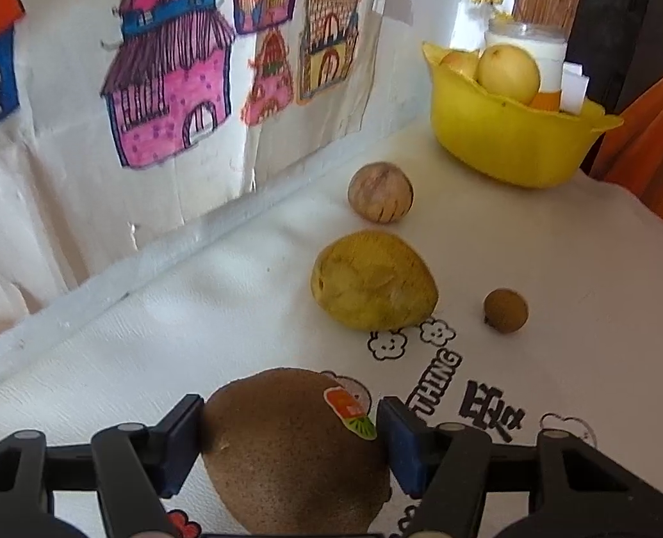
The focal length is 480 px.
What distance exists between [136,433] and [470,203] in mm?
366

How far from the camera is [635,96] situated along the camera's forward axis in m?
0.629

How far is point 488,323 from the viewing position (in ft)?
0.949

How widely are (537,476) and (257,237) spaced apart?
25.7 cm

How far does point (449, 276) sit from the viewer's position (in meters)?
0.322

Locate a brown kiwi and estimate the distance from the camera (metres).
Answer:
(296, 456), 0.116 metres

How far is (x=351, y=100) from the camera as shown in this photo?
15.01 inches

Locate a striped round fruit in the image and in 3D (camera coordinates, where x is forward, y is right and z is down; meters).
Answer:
(380, 194), at (0.341, 0.036, -0.054)

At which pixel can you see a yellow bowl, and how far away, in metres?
(511, 139), 0.399 metres

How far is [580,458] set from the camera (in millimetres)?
84

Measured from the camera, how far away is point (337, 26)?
12.25 inches

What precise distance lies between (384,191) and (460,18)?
1.045 ft

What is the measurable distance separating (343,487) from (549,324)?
23.7 cm

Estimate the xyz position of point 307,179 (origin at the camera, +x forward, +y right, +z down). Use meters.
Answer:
(0.375, -0.018, -0.071)

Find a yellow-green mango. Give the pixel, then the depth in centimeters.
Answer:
(373,281), 23.6 centimeters

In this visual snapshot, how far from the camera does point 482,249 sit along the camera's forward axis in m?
0.358

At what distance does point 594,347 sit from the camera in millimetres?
291

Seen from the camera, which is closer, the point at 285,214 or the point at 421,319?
the point at 421,319

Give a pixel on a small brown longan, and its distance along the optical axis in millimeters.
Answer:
(505, 310), 279 millimeters

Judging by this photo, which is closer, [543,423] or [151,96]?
[151,96]

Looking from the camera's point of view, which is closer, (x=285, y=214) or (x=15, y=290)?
(x=15, y=290)

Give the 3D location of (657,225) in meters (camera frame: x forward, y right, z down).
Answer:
(0.478, 0.398, -0.057)
